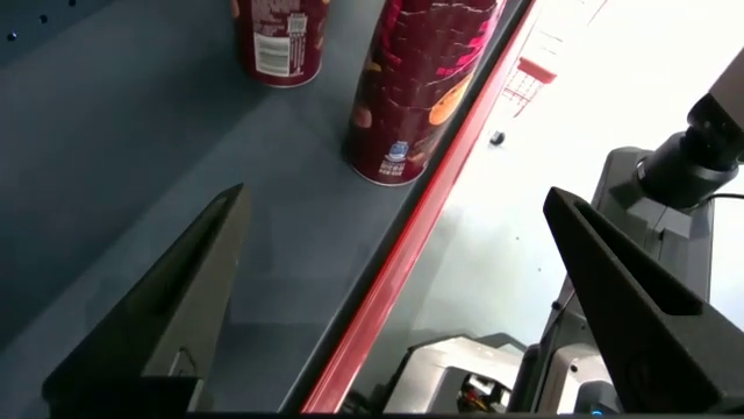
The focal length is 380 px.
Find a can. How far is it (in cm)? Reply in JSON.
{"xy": [433, 33], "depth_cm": 17.6}
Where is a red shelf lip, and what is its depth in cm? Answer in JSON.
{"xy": [357, 341], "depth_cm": 22.7}
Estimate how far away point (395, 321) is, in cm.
117.7
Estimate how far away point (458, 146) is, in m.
0.303
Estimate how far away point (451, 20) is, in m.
0.172
